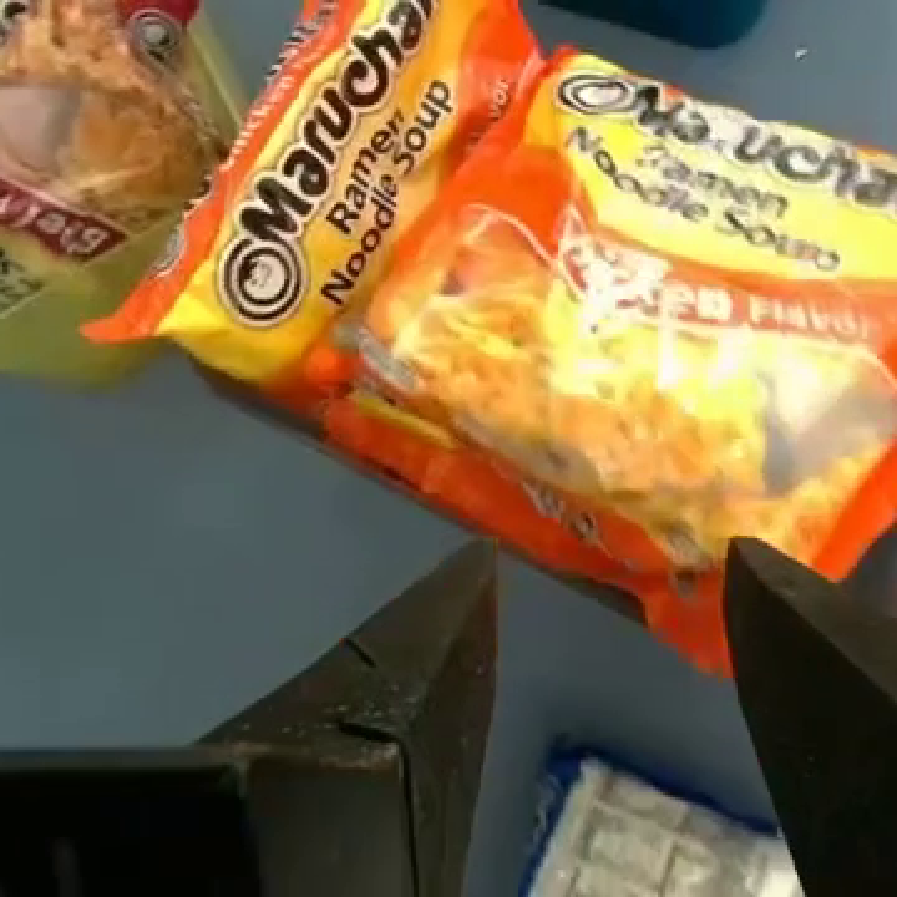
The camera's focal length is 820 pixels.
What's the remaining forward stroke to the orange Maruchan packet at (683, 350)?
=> about 5.3 cm
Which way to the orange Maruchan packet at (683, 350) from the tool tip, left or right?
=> right
